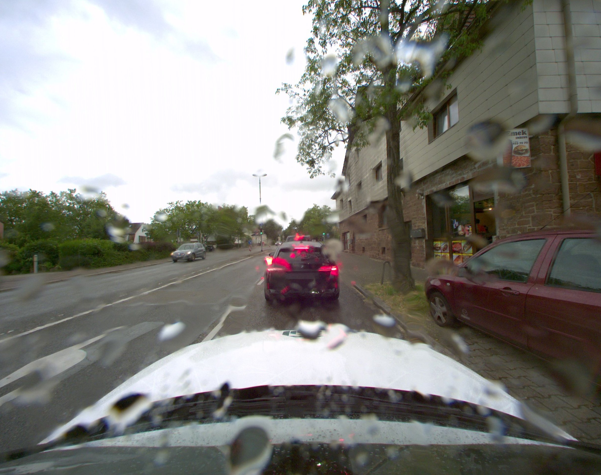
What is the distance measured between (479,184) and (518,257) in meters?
6.02

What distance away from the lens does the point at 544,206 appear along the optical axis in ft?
17.4

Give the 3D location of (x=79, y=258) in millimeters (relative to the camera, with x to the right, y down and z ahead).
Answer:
(-14936, 1379, 16070)

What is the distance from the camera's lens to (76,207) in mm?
52154

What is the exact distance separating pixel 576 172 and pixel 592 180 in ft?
1.33

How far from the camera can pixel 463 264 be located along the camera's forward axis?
336cm

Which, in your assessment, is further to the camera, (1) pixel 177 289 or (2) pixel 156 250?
(2) pixel 156 250

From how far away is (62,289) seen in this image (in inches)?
341

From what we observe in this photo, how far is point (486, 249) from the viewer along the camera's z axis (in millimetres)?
2984

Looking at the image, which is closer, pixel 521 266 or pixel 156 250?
pixel 521 266

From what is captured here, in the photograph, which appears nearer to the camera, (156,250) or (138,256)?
(138,256)

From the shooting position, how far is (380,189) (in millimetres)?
14014

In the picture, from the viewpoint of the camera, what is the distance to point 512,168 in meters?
5.48

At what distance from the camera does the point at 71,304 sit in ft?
20.3

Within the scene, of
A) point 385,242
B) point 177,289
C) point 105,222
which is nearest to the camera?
point 177,289

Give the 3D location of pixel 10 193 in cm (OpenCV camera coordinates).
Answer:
(-6086, -917, 4997)

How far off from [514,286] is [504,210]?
16.1 ft

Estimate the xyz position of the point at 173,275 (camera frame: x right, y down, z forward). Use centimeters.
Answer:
(-594, 177, 1112)

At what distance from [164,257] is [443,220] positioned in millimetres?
26807

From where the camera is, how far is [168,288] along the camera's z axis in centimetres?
788

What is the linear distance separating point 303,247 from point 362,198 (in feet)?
42.8

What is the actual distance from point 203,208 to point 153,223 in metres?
10.9

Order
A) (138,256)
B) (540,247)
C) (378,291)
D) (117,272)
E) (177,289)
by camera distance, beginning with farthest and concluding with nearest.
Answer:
(138,256) → (117,272) → (177,289) → (378,291) → (540,247)
